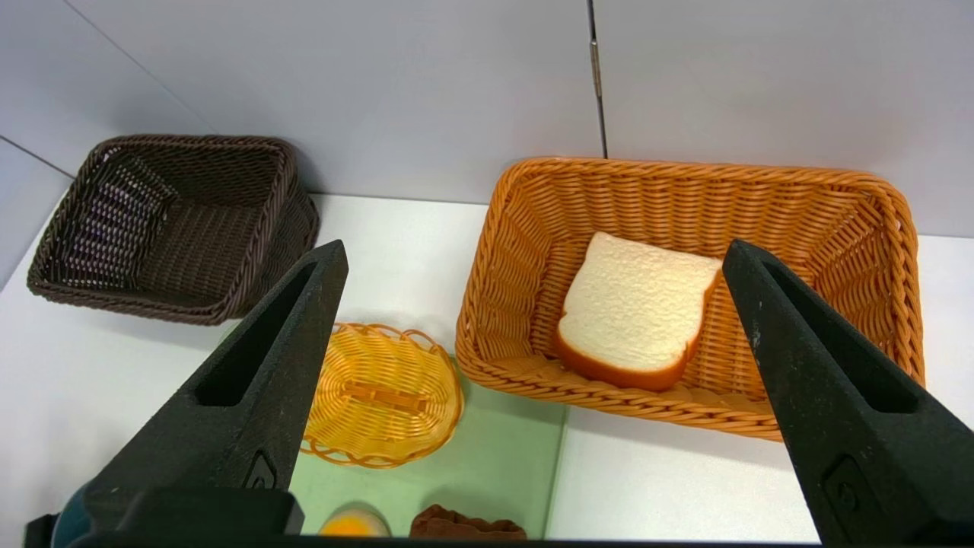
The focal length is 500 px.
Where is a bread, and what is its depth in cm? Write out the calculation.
Pixel: (639, 304)
Edge pixels: (567, 293), (699, 332)
Apparent size = √((699 − 567)² + (332 − 293)²) = 138 px
Real size ≈ 10.0 cm
Distance from the camera = focal length × real size / apparent size = 500 × 10.0 / 138 = 36.2 cm
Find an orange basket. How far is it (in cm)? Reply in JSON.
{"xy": [684, 411], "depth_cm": 31.4}
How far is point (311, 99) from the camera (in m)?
0.426
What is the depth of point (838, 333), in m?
0.086
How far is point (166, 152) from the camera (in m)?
0.553
